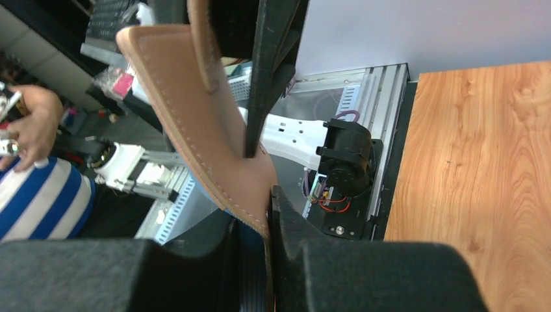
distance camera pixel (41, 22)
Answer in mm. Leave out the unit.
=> 3082
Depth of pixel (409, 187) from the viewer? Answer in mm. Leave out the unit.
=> 460
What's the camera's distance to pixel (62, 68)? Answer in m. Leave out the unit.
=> 3.388
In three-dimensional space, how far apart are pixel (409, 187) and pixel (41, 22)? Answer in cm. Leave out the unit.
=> 412.8
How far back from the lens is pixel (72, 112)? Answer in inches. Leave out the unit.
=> 152.3
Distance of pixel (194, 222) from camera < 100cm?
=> yep
